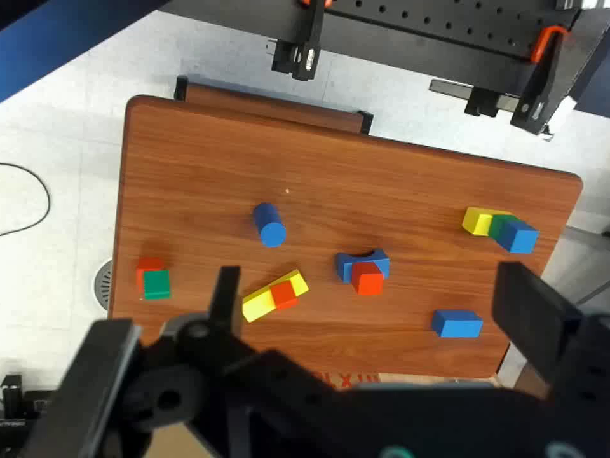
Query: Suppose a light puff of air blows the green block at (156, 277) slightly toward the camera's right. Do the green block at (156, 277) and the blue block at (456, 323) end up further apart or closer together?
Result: closer together
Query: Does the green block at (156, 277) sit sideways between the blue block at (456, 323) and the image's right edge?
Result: no
